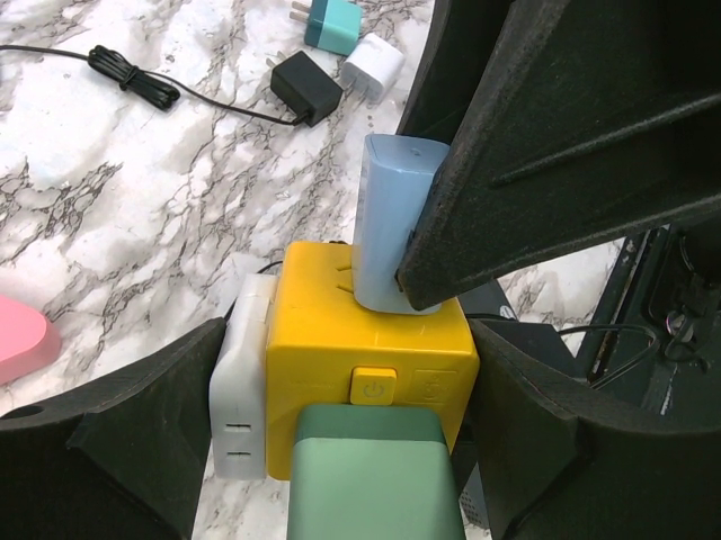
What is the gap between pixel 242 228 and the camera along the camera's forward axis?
326 millimetres

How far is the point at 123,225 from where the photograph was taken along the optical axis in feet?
0.991

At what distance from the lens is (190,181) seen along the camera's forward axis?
0.325m

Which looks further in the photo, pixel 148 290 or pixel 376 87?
pixel 376 87

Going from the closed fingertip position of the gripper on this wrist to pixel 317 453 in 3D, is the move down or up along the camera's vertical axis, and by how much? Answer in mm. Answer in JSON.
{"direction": "down", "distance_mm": 26}

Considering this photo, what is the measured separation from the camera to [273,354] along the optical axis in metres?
0.112

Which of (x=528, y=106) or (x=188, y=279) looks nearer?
(x=528, y=106)

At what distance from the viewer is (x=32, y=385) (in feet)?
0.854

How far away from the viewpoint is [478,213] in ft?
0.346

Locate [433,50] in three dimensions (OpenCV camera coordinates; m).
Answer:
(0.022, -0.071, 0.138)

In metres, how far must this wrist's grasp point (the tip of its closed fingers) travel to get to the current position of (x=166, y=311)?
0.192

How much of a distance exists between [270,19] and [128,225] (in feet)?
0.743

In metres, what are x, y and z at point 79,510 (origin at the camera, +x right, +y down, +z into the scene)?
(-0.047, 0.039, 0.072)

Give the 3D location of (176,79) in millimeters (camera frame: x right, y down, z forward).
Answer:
(-149, -155, 346)

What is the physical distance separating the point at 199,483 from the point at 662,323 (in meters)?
0.430

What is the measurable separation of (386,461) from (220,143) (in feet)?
0.979

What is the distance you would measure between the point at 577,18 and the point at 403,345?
0.267 feet

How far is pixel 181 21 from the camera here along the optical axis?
0.363 metres

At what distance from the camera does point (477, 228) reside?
0.107m

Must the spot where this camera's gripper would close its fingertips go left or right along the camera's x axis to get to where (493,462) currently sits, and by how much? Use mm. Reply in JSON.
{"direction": "right", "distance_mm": 41}

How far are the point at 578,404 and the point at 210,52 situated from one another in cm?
38.8

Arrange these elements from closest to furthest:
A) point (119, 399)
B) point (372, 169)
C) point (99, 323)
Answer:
point (119, 399), point (372, 169), point (99, 323)

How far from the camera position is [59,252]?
0.286 m

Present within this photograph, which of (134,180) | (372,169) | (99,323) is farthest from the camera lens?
(134,180)

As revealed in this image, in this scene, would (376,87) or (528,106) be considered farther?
(376,87)

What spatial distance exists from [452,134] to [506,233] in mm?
55

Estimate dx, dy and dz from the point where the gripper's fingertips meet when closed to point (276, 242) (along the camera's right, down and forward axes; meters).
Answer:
(-0.059, -0.044, 0.181)
